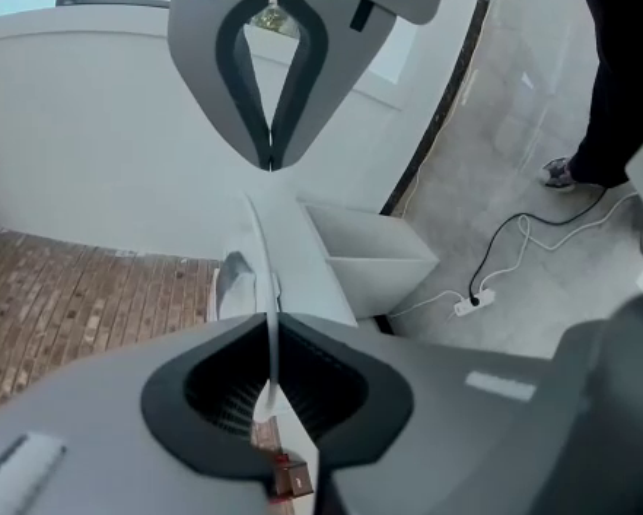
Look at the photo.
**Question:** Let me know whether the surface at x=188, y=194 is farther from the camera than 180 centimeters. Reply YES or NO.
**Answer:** NO

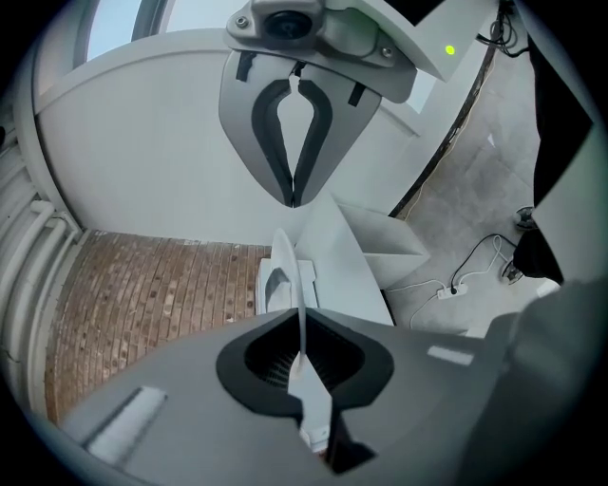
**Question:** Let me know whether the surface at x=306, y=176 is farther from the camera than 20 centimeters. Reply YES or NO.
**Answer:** NO

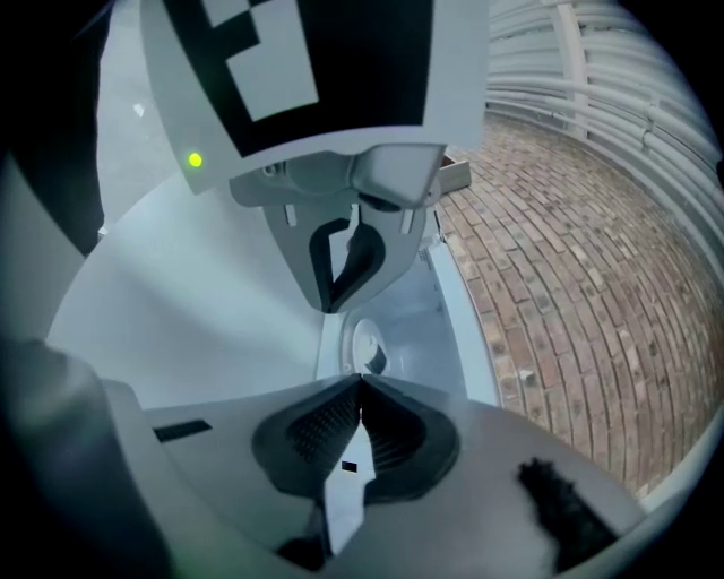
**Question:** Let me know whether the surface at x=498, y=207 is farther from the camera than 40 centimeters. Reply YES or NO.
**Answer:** YES

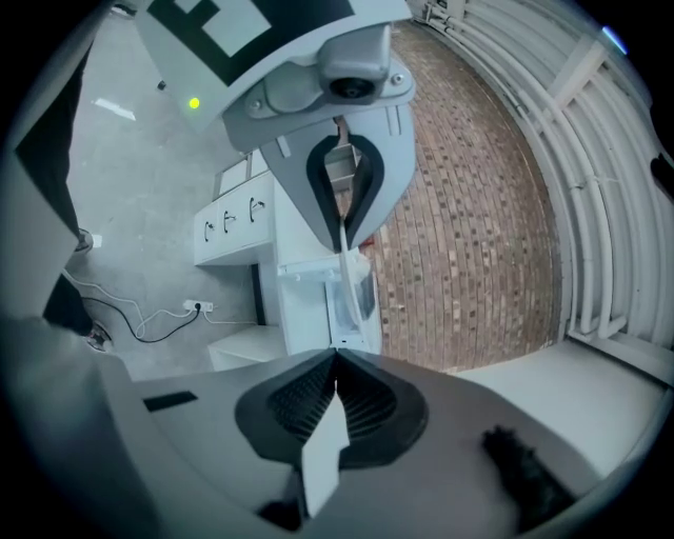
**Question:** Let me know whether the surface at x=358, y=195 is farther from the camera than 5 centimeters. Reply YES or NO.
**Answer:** YES

